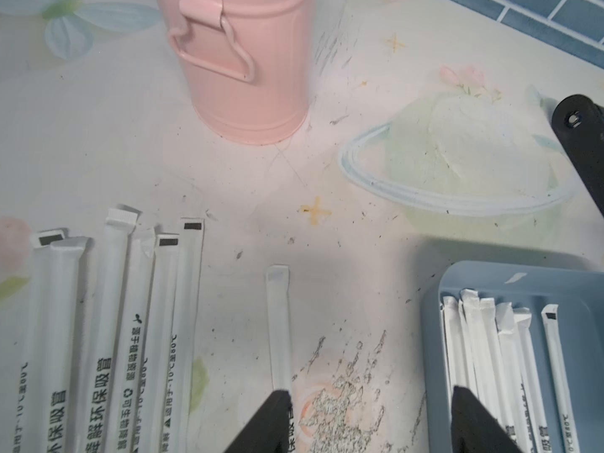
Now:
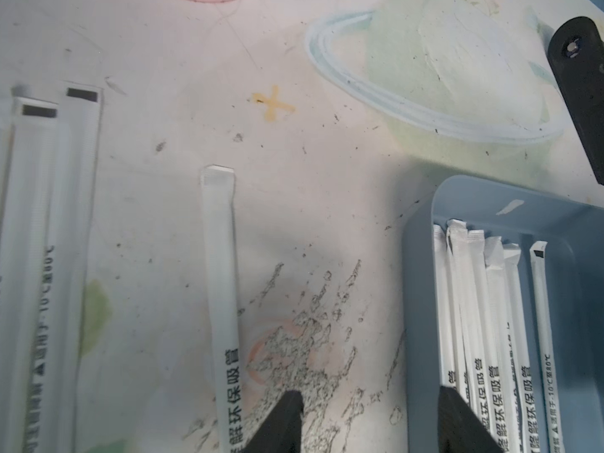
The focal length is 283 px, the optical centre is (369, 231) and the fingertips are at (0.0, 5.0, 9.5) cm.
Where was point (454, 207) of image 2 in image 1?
[465, 280]
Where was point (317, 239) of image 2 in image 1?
[350, 315]
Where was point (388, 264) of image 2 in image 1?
[409, 333]
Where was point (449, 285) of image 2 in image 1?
[463, 349]
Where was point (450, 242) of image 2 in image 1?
[463, 310]
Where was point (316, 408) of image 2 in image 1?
out of view
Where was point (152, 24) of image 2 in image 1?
[234, 167]
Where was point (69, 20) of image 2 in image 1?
[185, 176]
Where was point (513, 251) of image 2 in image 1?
[524, 315]
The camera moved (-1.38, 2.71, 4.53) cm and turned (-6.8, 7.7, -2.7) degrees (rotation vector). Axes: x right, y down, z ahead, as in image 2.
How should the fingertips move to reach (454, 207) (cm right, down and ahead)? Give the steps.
In image 1: (465, 280)
Lens distortion: small, but non-square pixels can throw off triangulation
Estimated depth ≈ 18.9 cm
Right of the camera = (x − centre x) × depth ÷ focal length = (454 − 369) × 18.9 ÷ 283 = 5.7 cm
Down from the camera = (y − centre y) × depth ÷ focal length = (207 − 231) × 18.9 ÷ 283 = -1.6 cm
Offset = (right, down, depth) − fingertips = (5.7, -1.6, 18.9) − (0.0, 5.0, 9.5) = (5.7, -6.6, 9.4) cm
If I closed now, would that point be between the fingertips? no
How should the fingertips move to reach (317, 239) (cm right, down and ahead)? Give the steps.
In image 1: (350, 315)
Lens distortion: small, but non-square pixels can throw off triangulation
Estimated depth ≈ 16.1 cm
Right of the camera = (x − centre x) × depth ÷ focal length = (317 − 369) × 16.1 ÷ 283 = -3.0 cm
Down from the camera = (y − centre y) × depth ÷ focal length = (239 − 231) × 16.1 ÷ 283 = 0.5 cm
Offset = (right, down, depth) − fingertips = (-3.0, 0.5, 16.1) − (0.0, 5.0, 9.5) = (-3.0, -4.5, 6.6) cm
If I closed now, would that point be between the fingertips? no
